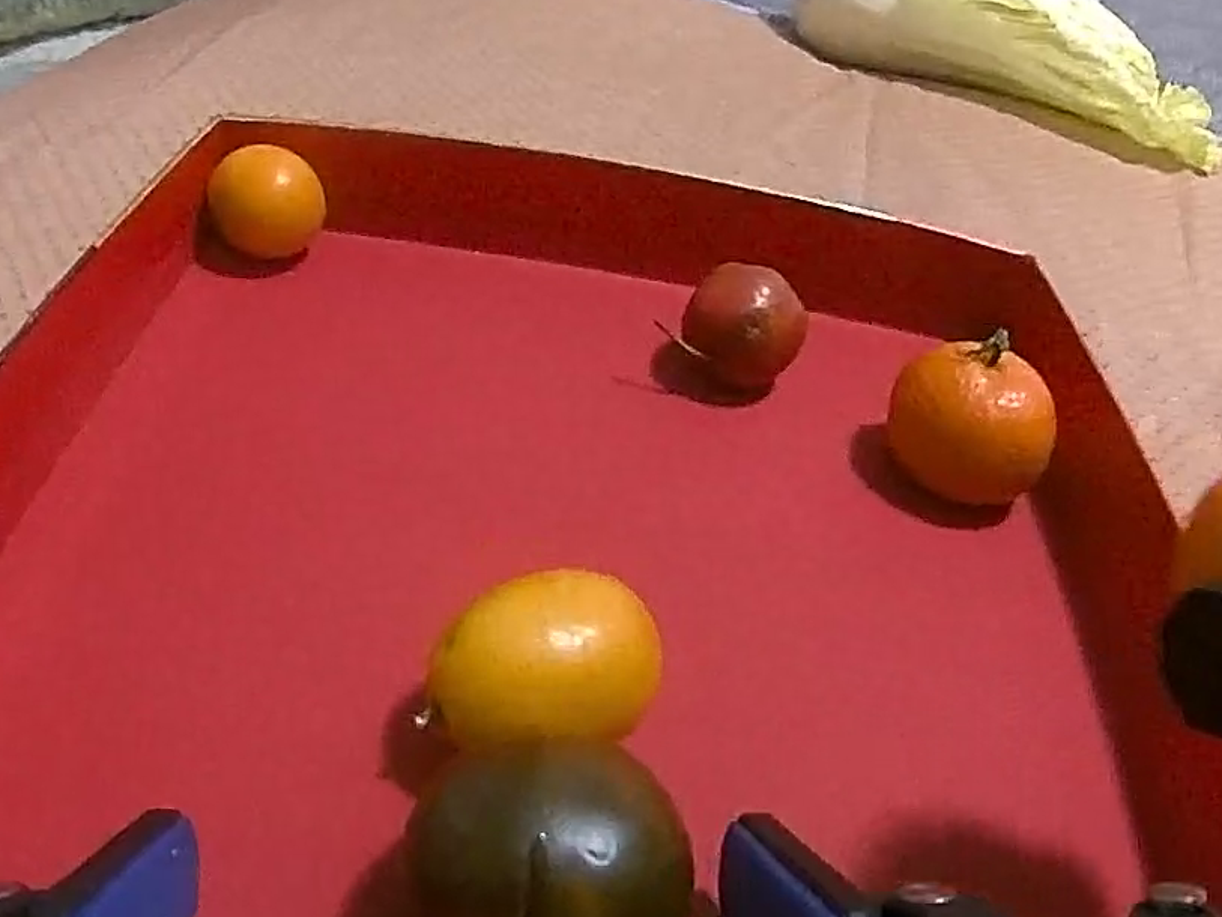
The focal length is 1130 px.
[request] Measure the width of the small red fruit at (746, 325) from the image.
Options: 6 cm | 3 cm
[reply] 3 cm
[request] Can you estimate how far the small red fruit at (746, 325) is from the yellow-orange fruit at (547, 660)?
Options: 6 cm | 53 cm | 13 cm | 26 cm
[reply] 13 cm
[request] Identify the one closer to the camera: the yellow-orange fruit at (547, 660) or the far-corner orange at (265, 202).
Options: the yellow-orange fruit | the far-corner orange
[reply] the yellow-orange fruit
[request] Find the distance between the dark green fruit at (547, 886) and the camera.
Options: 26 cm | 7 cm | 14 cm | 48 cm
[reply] 14 cm
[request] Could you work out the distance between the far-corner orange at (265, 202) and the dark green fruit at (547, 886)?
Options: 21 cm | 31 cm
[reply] 21 cm
